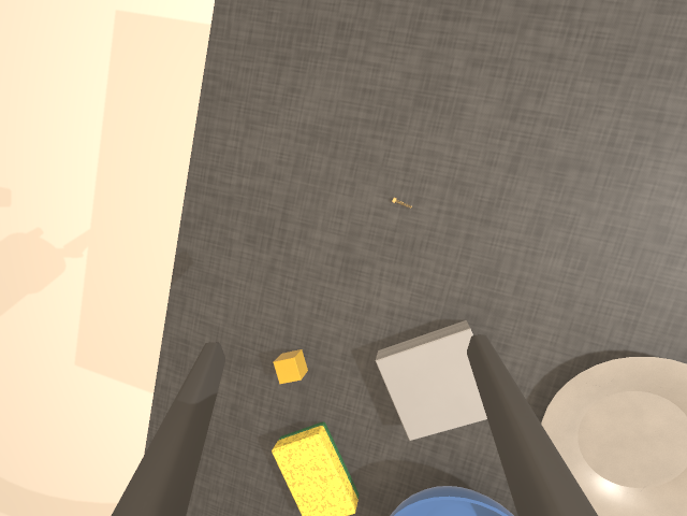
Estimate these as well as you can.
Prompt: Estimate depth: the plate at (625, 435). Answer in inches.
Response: 12.1 in from the camera.

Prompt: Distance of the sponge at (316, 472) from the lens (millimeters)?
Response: It's roughly 349 mm from the lens.

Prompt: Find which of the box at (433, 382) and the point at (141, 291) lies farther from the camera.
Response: It would be the point at (141, 291).

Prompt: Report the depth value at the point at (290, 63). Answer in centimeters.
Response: Roughly 33.6 cm.

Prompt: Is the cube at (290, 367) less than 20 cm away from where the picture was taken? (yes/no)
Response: No.

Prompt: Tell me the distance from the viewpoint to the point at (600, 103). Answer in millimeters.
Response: About 288 mm from the camera.

